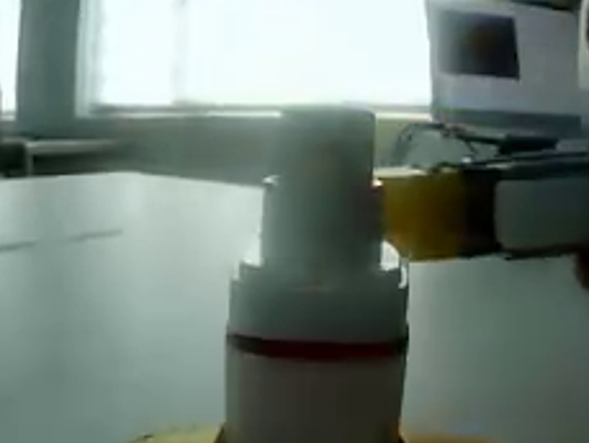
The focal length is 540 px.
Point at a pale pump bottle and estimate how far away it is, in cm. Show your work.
Location: (320, 294)
Endpoints: (227, 353), (404, 359)
Span in the image = √((404 − 227)² + (359 − 353)²) = 177 px
True span ≈ 3.1 cm
Depth = focal length × true span / span in the image = 540 × 3.1 / 177 = 9.5 cm
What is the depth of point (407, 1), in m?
1.313
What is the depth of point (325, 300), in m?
0.087
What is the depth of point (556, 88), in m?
0.915
